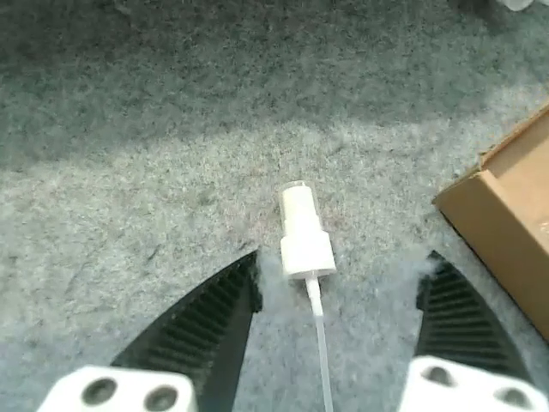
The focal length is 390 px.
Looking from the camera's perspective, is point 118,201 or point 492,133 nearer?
point 118,201

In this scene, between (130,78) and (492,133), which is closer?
(130,78)

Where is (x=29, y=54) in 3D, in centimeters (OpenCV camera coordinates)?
(-12.6, -7.7, 19.9)

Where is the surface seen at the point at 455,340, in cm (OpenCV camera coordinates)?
(4.0, 3.0, 8.6)

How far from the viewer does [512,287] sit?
189 mm

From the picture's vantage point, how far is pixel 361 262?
0.618ft

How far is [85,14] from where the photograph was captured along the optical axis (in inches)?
8.29

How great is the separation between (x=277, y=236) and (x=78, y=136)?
0.108 meters

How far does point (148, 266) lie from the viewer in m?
0.174

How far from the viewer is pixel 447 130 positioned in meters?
0.219

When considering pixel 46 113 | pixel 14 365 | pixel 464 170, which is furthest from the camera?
pixel 464 170

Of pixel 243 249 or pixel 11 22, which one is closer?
pixel 243 249

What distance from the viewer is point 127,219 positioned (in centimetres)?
17.9

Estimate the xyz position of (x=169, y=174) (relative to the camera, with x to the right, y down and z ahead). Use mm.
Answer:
(-51, -15, 189)

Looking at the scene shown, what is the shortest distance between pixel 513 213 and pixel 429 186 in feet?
0.151

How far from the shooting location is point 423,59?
0.232 meters

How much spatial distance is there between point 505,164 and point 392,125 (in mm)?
67

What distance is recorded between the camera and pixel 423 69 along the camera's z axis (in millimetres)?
230

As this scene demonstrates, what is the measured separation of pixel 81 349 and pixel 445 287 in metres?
0.142

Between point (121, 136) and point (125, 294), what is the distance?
0.077 meters

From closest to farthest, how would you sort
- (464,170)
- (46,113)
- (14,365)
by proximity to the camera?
(14,365)
(46,113)
(464,170)

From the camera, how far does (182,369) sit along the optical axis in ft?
0.277

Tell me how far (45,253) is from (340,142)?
0.150 metres
